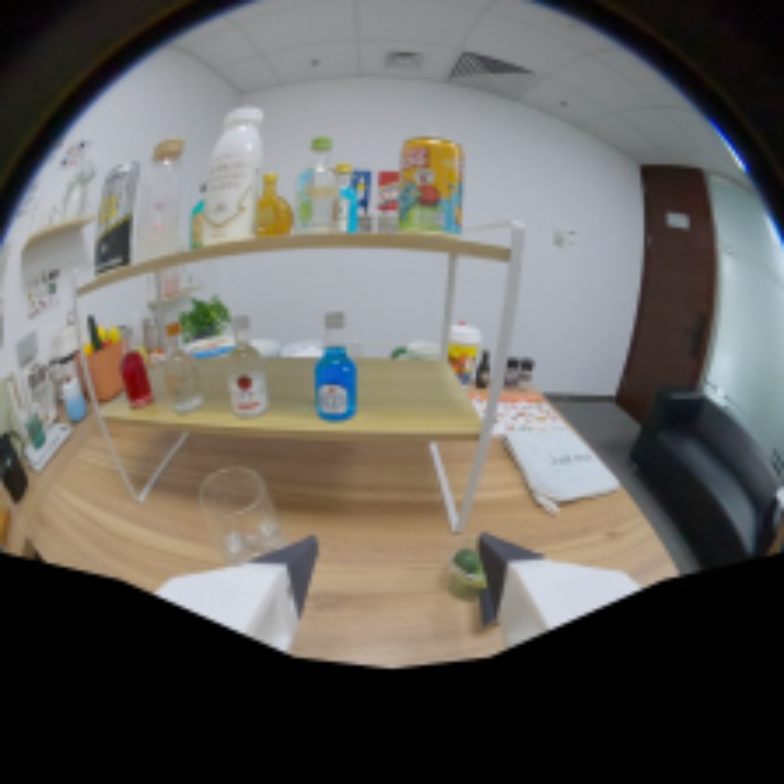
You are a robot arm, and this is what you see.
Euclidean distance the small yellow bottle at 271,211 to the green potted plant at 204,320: 127.8 centimetres
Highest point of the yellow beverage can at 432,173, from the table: 41.1 centimetres
